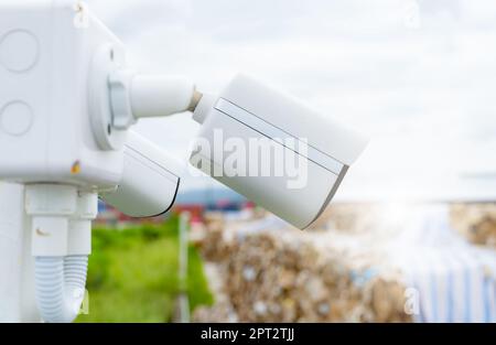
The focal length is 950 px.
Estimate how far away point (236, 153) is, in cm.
96.8
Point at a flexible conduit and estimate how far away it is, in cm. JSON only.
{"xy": [60, 287], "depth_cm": 94.2}
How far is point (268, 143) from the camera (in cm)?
97.0
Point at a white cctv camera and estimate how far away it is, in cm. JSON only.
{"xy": [273, 149], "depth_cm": 97.1}
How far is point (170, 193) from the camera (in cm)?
110.7
